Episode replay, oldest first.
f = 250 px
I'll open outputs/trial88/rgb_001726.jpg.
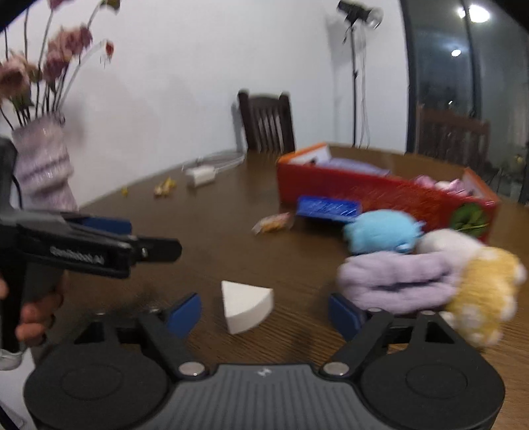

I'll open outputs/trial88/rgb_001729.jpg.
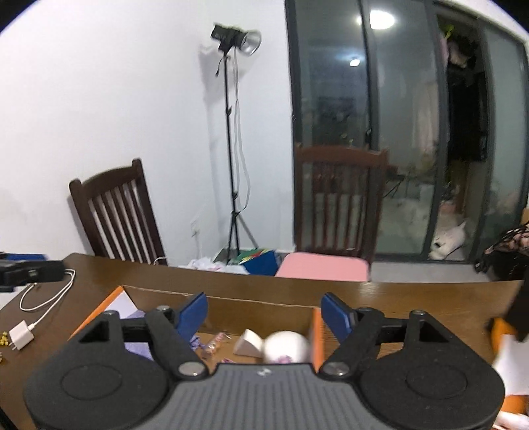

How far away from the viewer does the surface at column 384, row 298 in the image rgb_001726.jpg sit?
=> about 156 mm
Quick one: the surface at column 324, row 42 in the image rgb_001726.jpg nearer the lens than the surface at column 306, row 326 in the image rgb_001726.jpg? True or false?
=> false
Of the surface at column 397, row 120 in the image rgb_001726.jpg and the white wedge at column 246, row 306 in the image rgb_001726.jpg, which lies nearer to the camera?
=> the white wedge at column 246, row 306 in the image rgb_001726.jpg
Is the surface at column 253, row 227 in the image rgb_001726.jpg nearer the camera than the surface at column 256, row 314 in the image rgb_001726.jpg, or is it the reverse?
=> the surface at column 256, row 314 in the image rgb_001726.jpg
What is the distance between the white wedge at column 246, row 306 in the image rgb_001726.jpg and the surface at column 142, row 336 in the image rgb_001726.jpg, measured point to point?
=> about 105 mm
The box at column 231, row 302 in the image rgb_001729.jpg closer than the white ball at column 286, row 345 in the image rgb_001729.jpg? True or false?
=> false
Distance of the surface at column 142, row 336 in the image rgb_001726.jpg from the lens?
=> about 79 mm
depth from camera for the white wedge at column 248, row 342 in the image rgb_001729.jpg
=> about 315 mm
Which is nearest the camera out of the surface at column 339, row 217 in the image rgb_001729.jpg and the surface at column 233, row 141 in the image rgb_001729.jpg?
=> the surface at column 339, row 217 in the image rgb_001729.jpg
